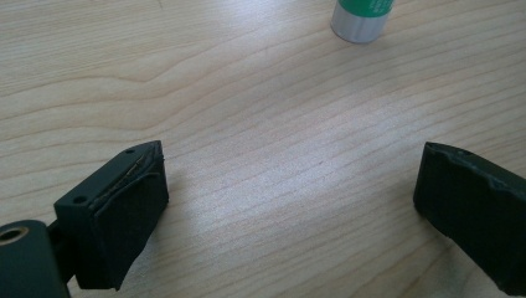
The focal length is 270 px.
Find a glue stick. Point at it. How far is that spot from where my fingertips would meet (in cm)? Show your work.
Where the fingertips would meet: pixel (286, 167), depth ≈ 11.4 cm
Glue stick: pixel (360, 15), depth ≈ 11.7 cm
Ahead = object depth - fingertip depth = 11.7 - 11.4 = 0.3 cm
Right of the fingertips ≈ 3.3 cm
Down from the fingertips ≈ -6.6 cm
Straight-line distance = √(ahead² + right² + down²) = √(0.3² + 3.3² + (-6.6)²) = 7.4 cm
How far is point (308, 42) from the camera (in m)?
0.13
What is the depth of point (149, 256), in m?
0.09
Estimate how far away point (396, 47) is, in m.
0.13
